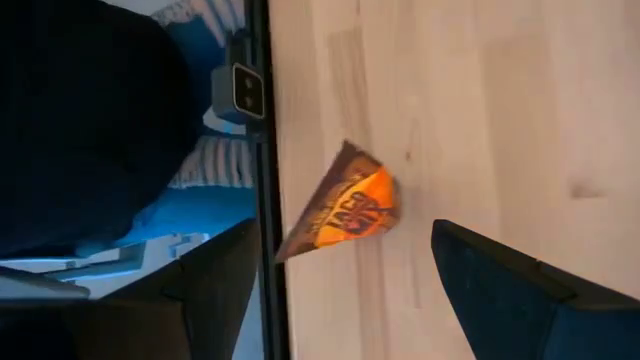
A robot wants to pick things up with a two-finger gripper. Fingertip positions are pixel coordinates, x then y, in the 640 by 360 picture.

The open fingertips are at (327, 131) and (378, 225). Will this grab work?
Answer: Yes

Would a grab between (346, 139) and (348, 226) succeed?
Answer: No

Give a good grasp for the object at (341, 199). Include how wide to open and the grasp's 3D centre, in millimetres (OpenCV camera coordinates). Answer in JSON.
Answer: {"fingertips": [[314, 184], [337, 245]], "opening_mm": 42, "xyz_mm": [5, 24, 210]}

